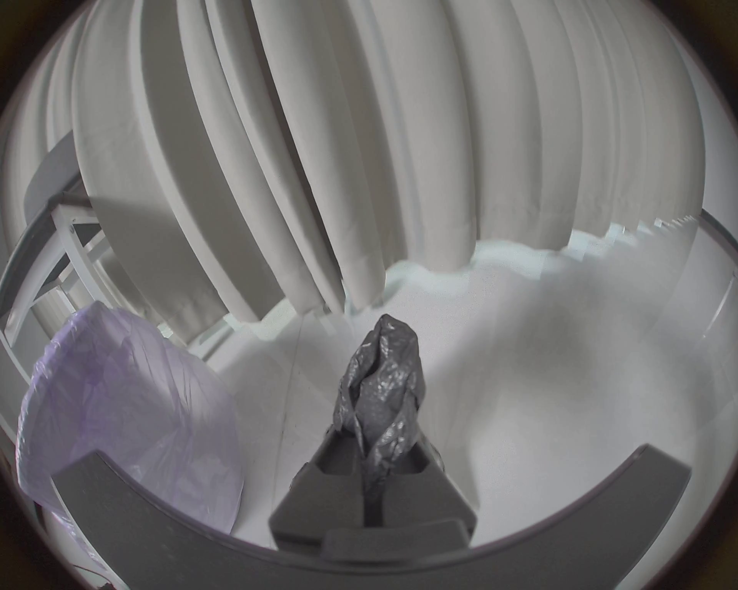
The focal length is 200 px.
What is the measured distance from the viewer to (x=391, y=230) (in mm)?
357

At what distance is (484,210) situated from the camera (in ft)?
1.115

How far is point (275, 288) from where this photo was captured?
386 mm

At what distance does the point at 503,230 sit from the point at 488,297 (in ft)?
0.516

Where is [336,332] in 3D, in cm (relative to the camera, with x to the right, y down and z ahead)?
(-5.4, 6.4, 33.5)

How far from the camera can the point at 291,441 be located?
20.2cm

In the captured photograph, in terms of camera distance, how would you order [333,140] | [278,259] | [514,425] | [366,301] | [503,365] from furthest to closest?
[366,301] → [278,259] → [503,365] → [333,140] → [514,425]

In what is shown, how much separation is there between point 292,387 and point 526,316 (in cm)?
37.4

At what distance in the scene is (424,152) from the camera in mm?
235

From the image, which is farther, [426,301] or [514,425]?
[426,301]

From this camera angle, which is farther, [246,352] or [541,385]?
[246,352]

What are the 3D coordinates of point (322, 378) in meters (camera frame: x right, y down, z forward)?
(-0.066, 0.120, 0.269)

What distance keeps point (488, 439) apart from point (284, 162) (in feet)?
1.229

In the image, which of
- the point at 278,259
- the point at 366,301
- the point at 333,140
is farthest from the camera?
the point at 366,301

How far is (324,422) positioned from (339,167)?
30.8 centimetres

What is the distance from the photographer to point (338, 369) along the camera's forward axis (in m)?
0.279

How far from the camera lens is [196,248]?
10.62 inches

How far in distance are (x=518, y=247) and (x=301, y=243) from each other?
43.5 cm

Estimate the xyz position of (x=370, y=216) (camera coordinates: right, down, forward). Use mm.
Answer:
(3, -114, 276)

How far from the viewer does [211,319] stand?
402 mm

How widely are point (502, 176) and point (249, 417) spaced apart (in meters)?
0.573

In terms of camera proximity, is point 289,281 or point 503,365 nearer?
point 503,365

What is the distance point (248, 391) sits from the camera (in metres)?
0.274
